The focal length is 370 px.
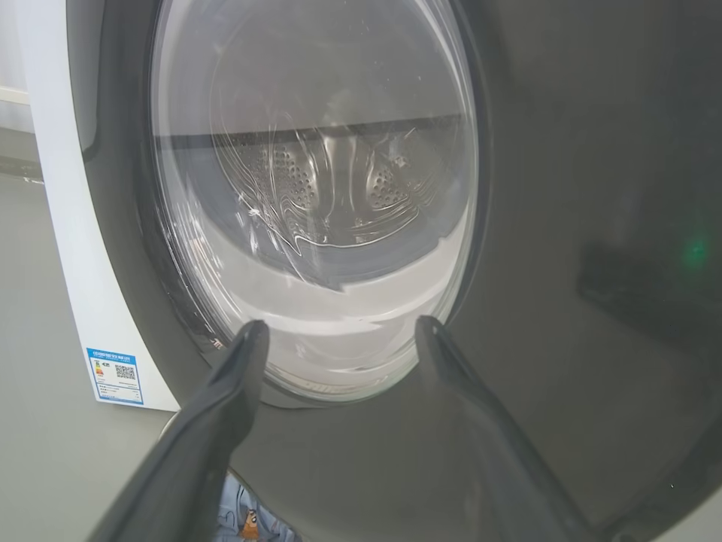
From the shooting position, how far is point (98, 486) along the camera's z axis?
1.525ft

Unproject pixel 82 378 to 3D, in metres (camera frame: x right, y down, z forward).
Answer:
(-0.450, 0.174, 0.582)

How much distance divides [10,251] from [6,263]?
0.053 metres

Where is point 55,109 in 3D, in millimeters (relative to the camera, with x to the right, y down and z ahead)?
(-289, -153, 330)

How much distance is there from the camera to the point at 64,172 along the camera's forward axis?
0.362 m

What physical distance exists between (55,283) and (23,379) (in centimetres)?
25.8

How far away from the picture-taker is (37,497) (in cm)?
43.5

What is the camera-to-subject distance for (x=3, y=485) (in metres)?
0.433

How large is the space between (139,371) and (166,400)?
2.55 inches

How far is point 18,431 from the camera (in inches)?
19.26

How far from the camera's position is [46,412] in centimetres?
52.3

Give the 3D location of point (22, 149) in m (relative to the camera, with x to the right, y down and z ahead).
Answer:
(-1.030, -0.370, 1.062)

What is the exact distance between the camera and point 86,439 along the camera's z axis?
0.508m

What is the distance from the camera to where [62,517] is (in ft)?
1.398

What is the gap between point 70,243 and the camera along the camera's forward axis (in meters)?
0.402

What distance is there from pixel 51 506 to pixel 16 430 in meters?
0.135
